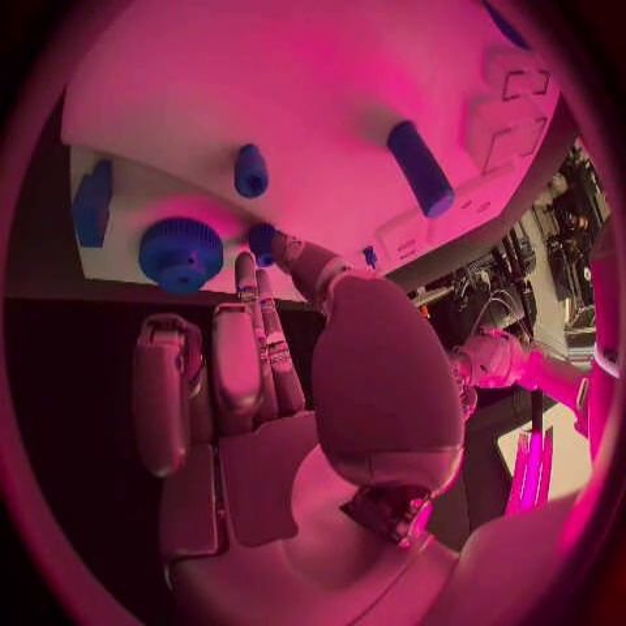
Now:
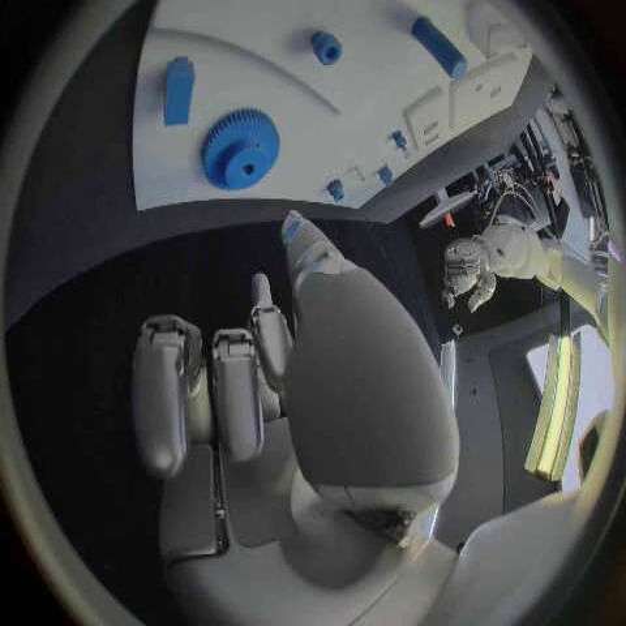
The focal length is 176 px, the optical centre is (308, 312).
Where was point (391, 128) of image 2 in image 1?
[361, 244]
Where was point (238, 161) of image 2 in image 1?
[172, 272]
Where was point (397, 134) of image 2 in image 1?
[367, 250]
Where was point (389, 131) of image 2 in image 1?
[358, 246]
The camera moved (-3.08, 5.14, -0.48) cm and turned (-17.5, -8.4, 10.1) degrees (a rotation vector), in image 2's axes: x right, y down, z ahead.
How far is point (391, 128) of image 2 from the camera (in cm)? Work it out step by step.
Match in image 1: (361, 244)
Lens distortion: too large to triangulate
Depth by eye: about 15.2 cm
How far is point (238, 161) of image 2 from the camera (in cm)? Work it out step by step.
Match in image 1: (172, 272)
Lens distortion: too large to triangulate
Depth by eye: about 10.0 cm
